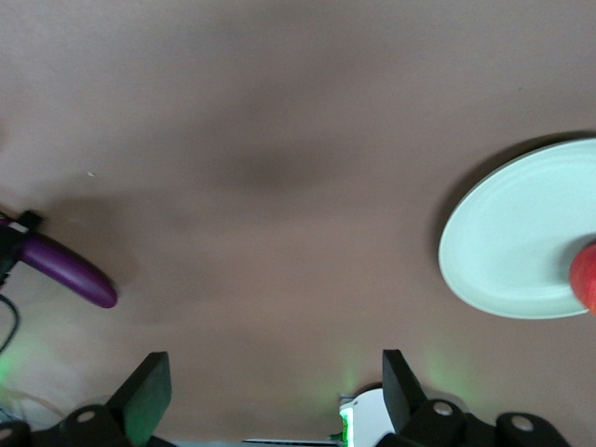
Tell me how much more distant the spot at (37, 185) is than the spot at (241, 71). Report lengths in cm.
11.5 cm
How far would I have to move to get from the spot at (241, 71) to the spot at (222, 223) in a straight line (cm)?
17.8 cm
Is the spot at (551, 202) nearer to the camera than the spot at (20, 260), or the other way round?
The spot at (551, 202)
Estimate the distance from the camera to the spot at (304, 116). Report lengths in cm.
33.3 cm
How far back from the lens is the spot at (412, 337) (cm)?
50.8 cm
